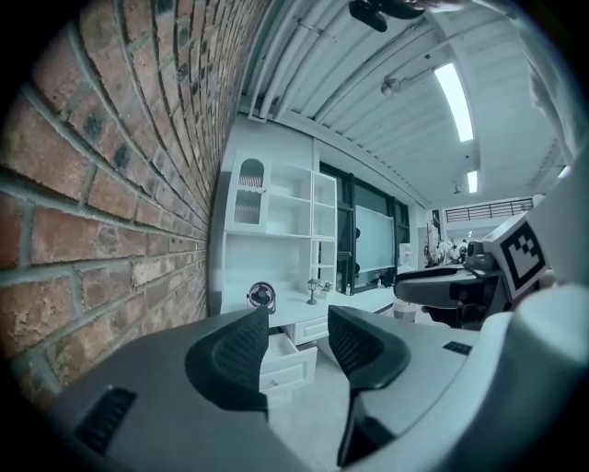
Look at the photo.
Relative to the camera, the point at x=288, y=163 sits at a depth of 115.3 cm.
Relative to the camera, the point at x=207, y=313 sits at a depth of 90.1 cm.
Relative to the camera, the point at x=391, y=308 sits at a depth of 235.1 cm.
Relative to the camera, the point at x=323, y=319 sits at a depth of 77.8 cm.
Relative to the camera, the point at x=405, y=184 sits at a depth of 284.8 cm.
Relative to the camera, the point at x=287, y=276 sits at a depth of 140.2 cm.
